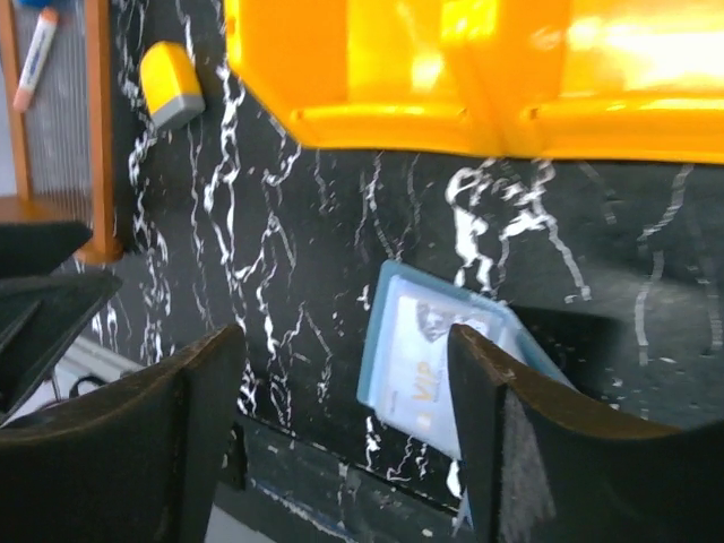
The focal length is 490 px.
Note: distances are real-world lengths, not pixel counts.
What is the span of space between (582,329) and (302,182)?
19.2cm

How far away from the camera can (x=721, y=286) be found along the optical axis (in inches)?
7.85

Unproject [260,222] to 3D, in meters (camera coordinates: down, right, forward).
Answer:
(-0.036, -0.074, 0.359)

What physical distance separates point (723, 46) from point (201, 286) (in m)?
0.377

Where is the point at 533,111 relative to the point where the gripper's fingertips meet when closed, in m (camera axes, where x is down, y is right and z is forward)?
(-0.080, 0.071, 0.037)

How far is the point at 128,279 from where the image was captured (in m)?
0.498

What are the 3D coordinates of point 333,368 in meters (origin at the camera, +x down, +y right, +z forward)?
(0.069, -0.020, 0.349)

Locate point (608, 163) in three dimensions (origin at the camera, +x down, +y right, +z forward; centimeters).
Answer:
(-4.8, 10.9, 21.5)

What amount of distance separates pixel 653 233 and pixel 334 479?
288 millimetres

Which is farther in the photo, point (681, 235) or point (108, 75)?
point (108, 75)

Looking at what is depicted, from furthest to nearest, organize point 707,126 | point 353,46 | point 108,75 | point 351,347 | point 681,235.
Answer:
point 108,75, point 351,347, point 353,46, point 681,235, point 707,126

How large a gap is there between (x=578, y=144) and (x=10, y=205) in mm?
568

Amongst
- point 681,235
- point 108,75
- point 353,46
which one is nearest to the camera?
point 681,235

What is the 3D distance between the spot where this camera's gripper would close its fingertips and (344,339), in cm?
18.8

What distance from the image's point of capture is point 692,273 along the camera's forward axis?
205 millimetres

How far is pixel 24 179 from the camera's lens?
1.778 ft

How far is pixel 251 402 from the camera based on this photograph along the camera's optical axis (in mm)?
418

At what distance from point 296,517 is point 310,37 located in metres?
0.373

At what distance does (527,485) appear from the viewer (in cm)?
7.5

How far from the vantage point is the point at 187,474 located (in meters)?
0.098

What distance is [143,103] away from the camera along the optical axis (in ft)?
1.351

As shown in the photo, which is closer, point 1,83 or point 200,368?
point 200,368

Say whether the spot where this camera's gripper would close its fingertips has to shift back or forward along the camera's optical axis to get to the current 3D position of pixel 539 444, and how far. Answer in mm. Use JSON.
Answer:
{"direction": "back", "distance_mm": 78}

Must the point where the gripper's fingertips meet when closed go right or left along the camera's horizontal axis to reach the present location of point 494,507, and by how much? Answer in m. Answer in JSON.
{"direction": "right", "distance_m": 0.032}

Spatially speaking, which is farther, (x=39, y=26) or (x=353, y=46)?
(x=39, y=26)

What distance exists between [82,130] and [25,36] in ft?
0.373

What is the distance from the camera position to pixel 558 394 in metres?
0.088
